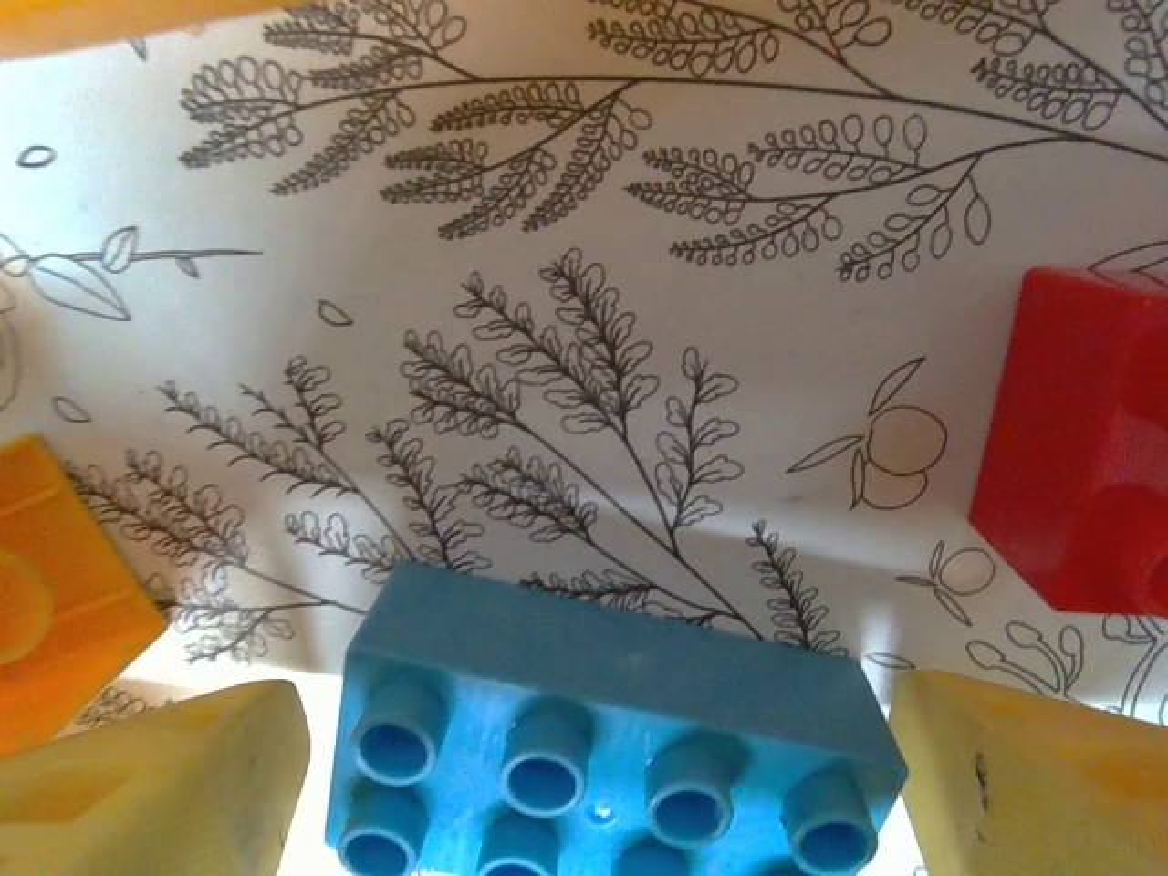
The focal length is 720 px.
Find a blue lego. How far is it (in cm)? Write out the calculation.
Location: (603, 721)
Endpoints: (340, 715), (903, 781)
Size in the image = sqrt((903 - 340)^2 + (781 - 715)^2) = 567 px
Actual size: about 6.5 cm
Distance = focal length * actual size / size in the image = 720 * 6.5 / 567 = 8.3 cm
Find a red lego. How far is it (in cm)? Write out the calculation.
Location: (1077, 457)
Endpoints: (1069, 272), (1069, 610)
Size in the image = 610 - 272 = 338 px
Actual size: about 3.4 cm
Distance = focal length * actual size / size in the image = 720 * 3.4 / 338 = 7.2 cm
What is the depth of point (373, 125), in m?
0.07
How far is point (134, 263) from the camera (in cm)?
8.2
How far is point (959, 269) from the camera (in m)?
0.08
